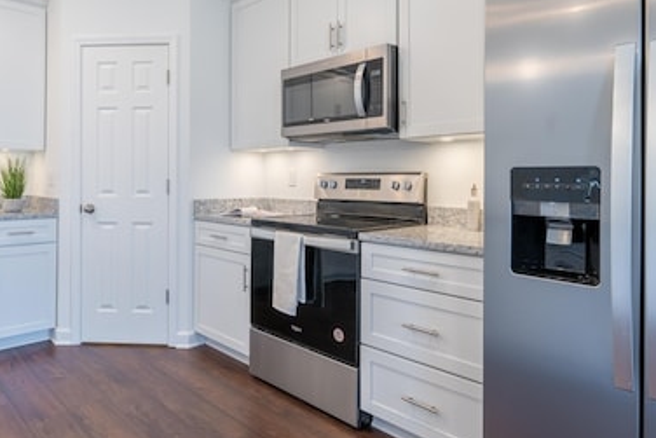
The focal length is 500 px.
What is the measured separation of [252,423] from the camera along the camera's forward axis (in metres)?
2.44

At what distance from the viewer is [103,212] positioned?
328 centimetres

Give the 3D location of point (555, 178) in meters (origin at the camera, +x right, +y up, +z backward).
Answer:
(0.65, 0.12, -1.55)

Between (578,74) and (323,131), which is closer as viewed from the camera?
(578,74)

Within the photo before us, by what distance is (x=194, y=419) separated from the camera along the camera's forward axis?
2.42 m

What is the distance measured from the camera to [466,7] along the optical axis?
2.27 m

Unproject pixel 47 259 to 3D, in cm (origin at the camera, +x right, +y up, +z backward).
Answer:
(-193, -28, -326)

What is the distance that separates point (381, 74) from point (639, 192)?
140 cm

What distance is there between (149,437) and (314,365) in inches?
33.1

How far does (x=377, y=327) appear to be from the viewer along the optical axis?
2.33 m

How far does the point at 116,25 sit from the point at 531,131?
9.28ft

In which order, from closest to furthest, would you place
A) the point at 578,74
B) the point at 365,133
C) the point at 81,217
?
the point at 578,74 < the point at 365,133 < the point at 81,217

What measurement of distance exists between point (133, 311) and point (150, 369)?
1.71 feet

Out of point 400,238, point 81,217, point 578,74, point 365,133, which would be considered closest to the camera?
point 578,74

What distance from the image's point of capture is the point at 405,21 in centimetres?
248

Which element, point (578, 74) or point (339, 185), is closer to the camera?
point (578, 74)

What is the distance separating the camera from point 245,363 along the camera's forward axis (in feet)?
10.3

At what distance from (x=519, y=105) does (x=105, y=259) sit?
2.78m

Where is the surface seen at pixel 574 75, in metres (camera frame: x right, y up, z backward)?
(0.68, 0.41, -1.49)

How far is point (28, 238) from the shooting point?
3.17 metres

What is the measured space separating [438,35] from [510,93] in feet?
2.91

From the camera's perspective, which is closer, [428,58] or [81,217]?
[428,58]

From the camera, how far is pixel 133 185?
10.8 ft
